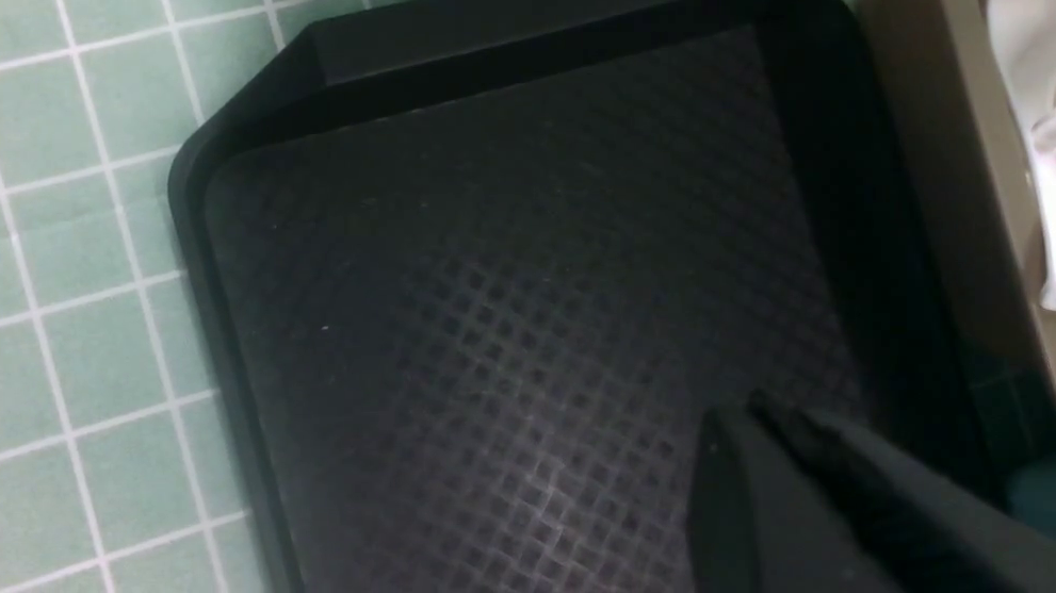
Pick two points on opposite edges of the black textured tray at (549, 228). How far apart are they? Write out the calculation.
Real size ≈ 30.1 cm
Edge pixels: (221, 383), (910, 196)
Size in pixels = √((910 − 221)² + (383 − 196)²) = 714 px
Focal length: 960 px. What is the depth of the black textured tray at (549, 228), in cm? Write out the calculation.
Distance = focal length × real size ÷ size in pixels = 960 × 30.1 ÷ 714 = 40.5 cm
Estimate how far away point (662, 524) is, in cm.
40.1
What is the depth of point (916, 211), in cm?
41.9
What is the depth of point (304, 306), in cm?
38.4
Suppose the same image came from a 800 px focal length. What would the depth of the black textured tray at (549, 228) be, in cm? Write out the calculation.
Distance = focal length × real size ÷ size in pixels = 800 × 30.1 ÷ 714 = 33.7 cm
